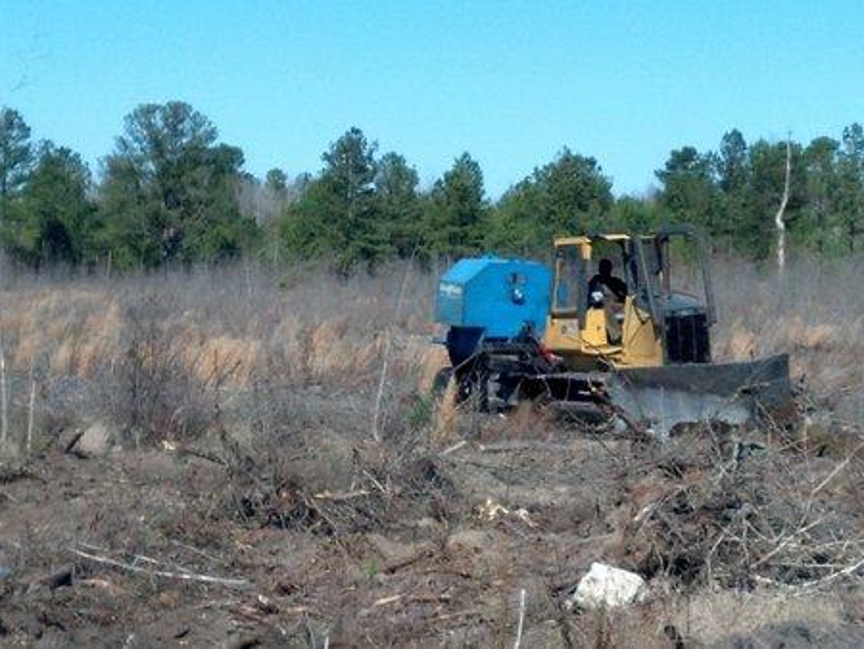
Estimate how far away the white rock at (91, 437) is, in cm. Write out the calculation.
Edge pixels: (70, 444), (112, 444)
True span ≈ 36.5 cm
Span in the image = 112 - 70 = 42 px
Focal length ≈ 1650 px
Depth = focal length * true span / span in the image = 1650 * 36.5 / 42 = 1433.9 cm
